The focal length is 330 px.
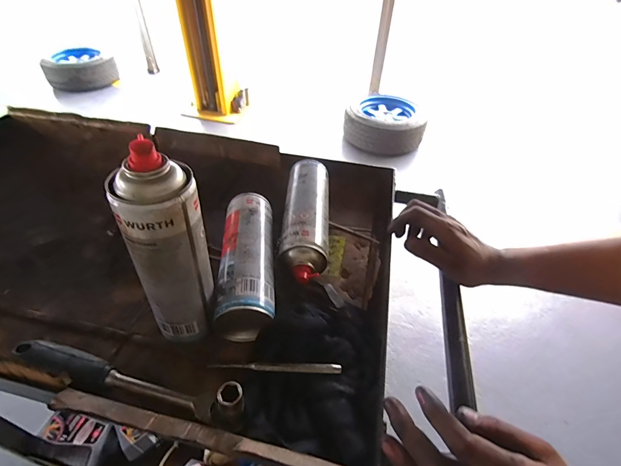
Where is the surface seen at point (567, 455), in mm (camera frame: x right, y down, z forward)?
(777, 673, 994)

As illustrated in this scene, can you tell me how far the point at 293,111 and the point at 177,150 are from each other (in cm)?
212.5

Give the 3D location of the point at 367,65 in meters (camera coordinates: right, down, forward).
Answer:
(0.402, -1.179, 2.316)

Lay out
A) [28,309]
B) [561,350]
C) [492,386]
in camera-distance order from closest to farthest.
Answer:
1. [28,309]
2. [492,386]
3. [561,350]

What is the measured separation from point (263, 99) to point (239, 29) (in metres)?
0.481

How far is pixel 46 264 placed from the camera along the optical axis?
0.427 metres

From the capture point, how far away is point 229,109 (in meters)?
2.424

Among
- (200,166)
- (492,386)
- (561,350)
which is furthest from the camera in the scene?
(561,350)

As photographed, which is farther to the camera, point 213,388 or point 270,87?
point 270,87

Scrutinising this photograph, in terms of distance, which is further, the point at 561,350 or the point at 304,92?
the point at 304,92

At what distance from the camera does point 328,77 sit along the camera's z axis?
2.417 meters

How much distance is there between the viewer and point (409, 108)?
2.324 metres

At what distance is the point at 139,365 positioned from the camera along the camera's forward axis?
339 mm

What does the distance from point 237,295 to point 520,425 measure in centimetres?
115.5

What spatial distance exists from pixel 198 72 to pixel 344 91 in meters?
1.042

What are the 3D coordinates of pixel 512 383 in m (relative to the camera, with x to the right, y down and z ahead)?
(0.693, 0.519, 1.132)

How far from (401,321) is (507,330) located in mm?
407

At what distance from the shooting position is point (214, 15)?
6.589ft

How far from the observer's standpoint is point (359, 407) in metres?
0.307

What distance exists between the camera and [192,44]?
2102mm

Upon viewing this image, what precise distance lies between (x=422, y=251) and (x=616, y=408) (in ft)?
3.995

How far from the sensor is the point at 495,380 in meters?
1.130

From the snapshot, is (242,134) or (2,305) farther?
(242,134)
